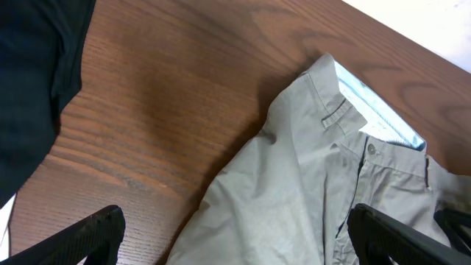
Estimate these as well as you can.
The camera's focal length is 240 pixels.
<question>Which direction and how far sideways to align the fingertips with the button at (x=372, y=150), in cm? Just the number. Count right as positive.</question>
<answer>19.4</answer>
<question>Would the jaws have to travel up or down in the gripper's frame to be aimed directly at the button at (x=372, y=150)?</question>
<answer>down</answer>
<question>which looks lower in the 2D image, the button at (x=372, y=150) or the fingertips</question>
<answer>the fingertips</answer>
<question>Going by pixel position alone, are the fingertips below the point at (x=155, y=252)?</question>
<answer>no</answer>
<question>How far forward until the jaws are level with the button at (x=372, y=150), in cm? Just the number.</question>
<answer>22.6</answer>
